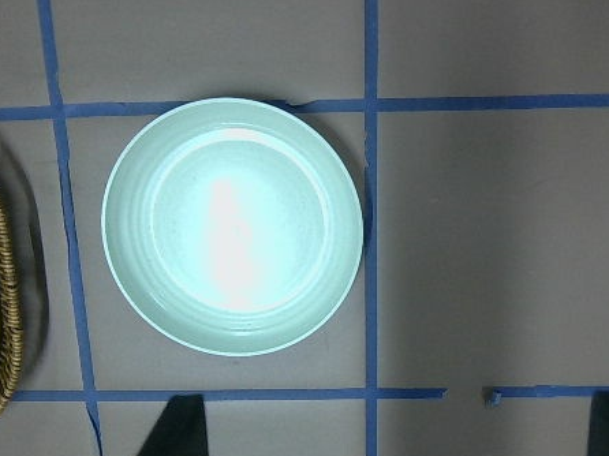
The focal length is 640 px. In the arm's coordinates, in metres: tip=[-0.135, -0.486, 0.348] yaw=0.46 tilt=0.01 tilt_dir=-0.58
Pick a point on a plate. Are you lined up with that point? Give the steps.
Plate: pixel (232, 227)
Spot straight below the gripper: (374, 212)
Offset right in the picture ≈ -0.110 m
Offset up in the picture ≈ -0.009 m
Picture right, in the arm's axes = (cos(yaw), sin(yaw)) = (cos(0.46), sin(0.46)) = (0.896, 0.444)
Picture up, in the arm's axes = (-sin(yaw), cos(yaw)) = (-0.444, 0.896)
Move = offset right × picture right + offset up × picture up = -0.110 × (0.896, 0.444) + (-0.009) × (-0.444, 0.896) = (-0.095, -0.057) m
New position = tip + move = (-0.135, -0.486) + (-0.095, -0.057) = (-0.230, -0.543) m
Length of the move = √((-0.095)² + (-0.057)²) = 0.111 m
Lined up (within 0.02 m)? 0.111 ≥ 0.02, so no
